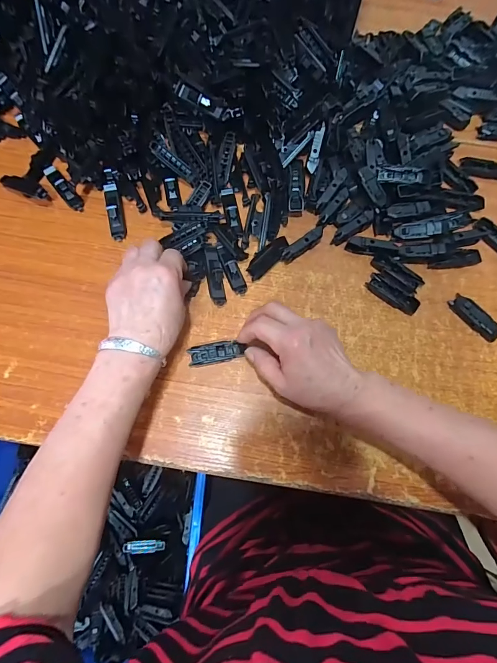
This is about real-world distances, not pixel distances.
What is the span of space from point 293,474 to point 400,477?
0.114m

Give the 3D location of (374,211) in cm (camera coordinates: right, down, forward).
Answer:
(16.4, -15.6, 46.1)

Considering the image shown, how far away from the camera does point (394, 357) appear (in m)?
0.423

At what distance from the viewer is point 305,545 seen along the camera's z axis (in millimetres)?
404

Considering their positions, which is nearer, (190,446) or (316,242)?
(190,446)

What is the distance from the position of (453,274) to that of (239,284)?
27.8 cm

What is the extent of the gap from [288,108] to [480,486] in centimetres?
47.8

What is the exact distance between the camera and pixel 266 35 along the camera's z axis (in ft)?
1.508

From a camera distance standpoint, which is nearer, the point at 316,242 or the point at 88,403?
the point at 88,403

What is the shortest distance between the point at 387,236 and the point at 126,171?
1.159 feet

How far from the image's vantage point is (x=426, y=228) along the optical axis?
445mm

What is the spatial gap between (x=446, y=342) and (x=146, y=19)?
549mm

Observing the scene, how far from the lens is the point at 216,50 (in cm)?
45.3

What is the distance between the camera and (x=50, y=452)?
0.953ft

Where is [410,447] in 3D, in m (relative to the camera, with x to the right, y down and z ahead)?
(0.138, 0.099, 0.306)

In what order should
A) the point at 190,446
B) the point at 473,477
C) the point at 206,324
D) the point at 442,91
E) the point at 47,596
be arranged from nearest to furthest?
the point at 47,596
the point at 473,477
the point at 190,446
the point at 206,324
the point at 442,91

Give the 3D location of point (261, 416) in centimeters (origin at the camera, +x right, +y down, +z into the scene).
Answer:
(1.5, 9.4, 40.2)

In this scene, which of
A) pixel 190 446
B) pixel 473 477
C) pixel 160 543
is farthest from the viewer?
pixel 160 543

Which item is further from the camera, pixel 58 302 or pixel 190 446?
pixel 58 302

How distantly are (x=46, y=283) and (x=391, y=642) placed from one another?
0.473 meters

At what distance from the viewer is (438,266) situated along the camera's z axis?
1.509 feet

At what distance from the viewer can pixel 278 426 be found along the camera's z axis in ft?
1.309

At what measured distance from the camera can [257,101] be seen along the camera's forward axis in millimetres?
466
